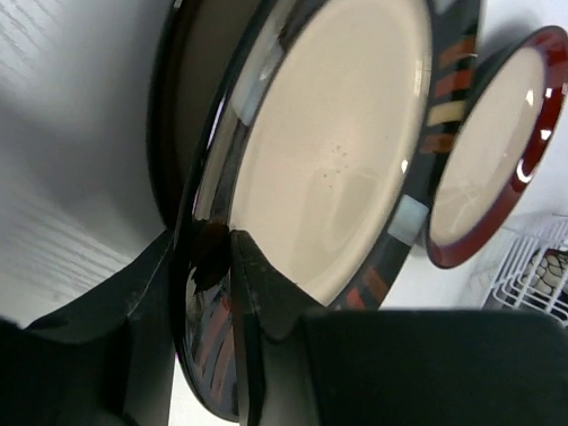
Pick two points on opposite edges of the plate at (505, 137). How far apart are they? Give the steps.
Actual size ≈ 20.2 cm
Edges: (462, 262), (539, 30)
Apparent size = √((539 - 462)² + (262 - 30)²) = 244 px
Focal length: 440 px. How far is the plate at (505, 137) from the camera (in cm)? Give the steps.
Depth = focal length · actual size / apparent size = 440 · 20.2 / 244 = 36.4 cm
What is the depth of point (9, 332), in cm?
3.4
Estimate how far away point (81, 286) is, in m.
0.179
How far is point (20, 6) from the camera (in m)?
0.127
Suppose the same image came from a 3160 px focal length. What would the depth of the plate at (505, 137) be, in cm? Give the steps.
Depth = focal length · actual size / apparent size = 3160 · 20.2 / 244 = 261.6 cm
